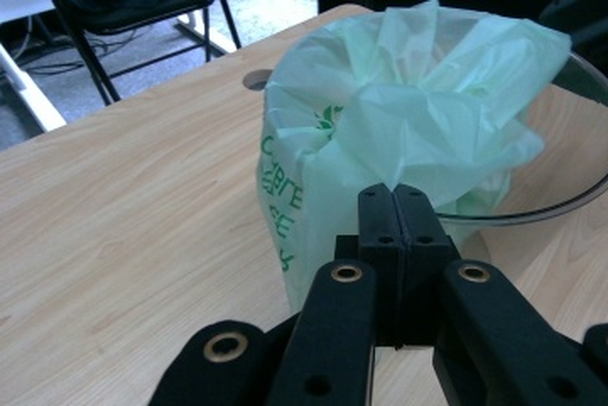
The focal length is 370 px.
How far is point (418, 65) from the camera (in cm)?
18.6
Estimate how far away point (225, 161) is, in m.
0.36
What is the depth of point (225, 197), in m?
0.33
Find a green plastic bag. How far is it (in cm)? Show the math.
Position in the image: (424, 63)
Edge pixels: (259, 194), (566, 38)
Apparent span = √((566 - 259)² + (194 - 38)²) = 344 px
Actual span ≈ 16.7 cm
Depth = focal length · actual span / apparent span = 370 · 16.7 / 344 = 18.0 cm
